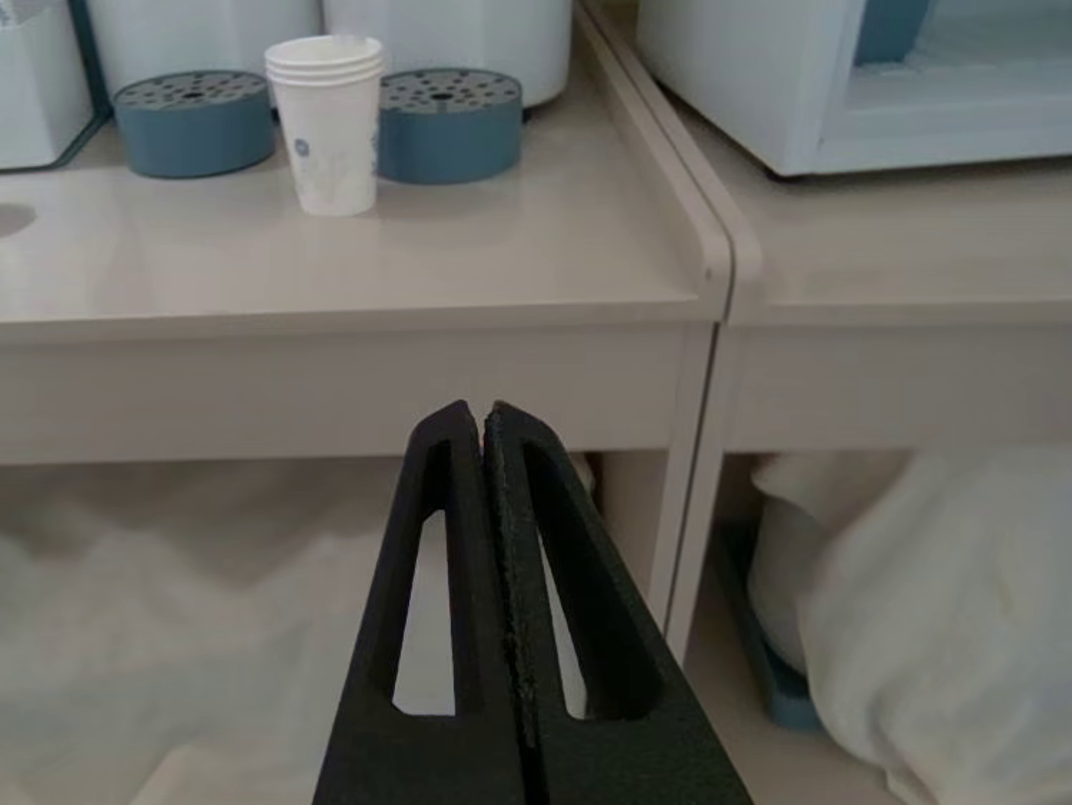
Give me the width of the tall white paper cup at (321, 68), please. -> roughly 6.0 cm
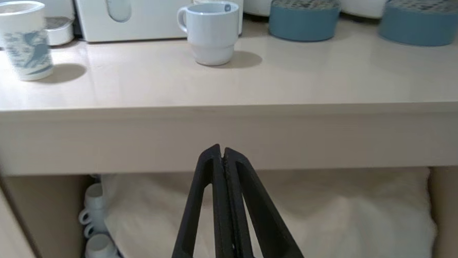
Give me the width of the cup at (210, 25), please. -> roughly 7.3 cm
